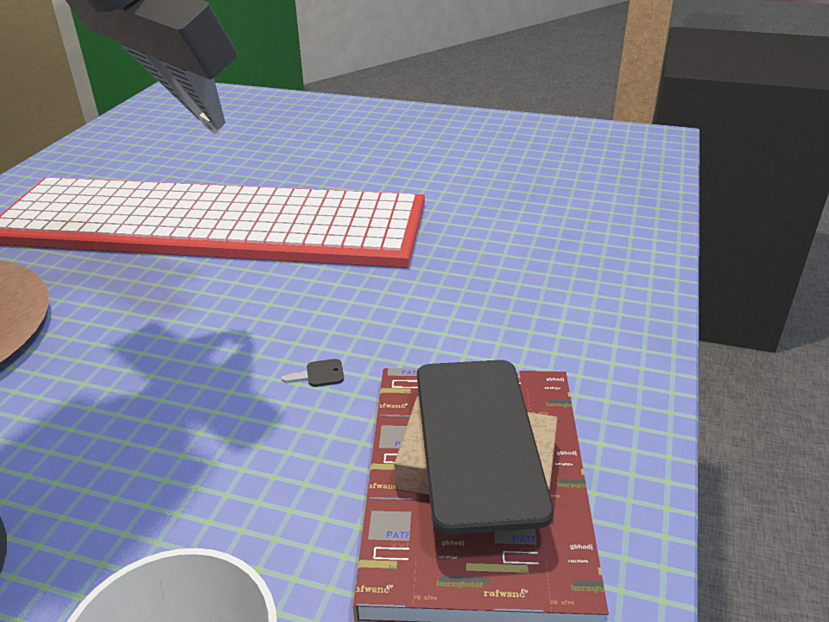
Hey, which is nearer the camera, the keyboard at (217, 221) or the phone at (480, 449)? phone
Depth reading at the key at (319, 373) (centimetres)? 59.3
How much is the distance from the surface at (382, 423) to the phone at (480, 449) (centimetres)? 9.1
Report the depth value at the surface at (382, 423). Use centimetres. 52.7
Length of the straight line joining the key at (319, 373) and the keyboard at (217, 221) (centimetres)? 25.4
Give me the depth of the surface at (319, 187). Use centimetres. 86.2
